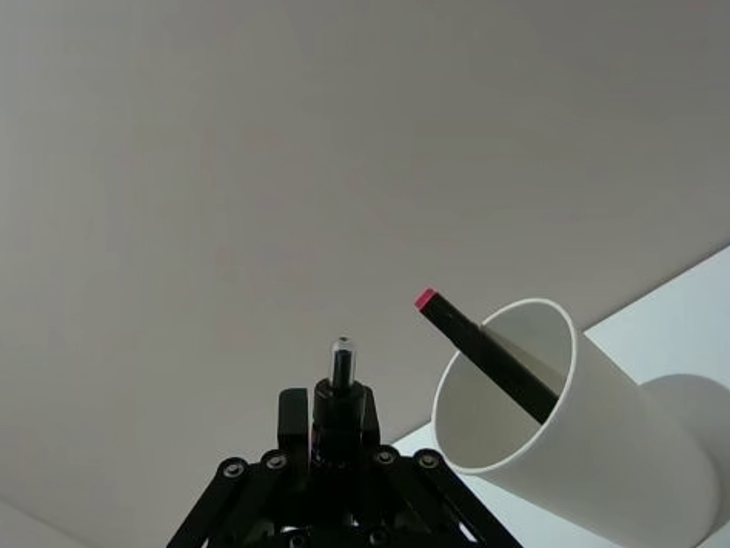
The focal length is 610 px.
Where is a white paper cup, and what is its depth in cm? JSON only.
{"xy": [610, 462], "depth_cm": 24.7}
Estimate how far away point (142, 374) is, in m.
0.568
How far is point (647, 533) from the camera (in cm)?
26.9
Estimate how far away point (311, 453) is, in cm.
15.2
